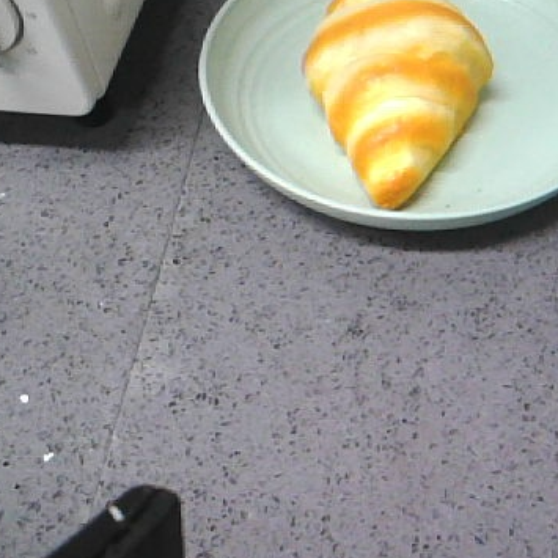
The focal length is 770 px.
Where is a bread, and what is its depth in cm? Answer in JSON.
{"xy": [398, 66], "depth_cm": 32.2}
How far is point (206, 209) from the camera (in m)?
0.339
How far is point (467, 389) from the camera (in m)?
0.290
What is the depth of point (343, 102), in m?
0.329
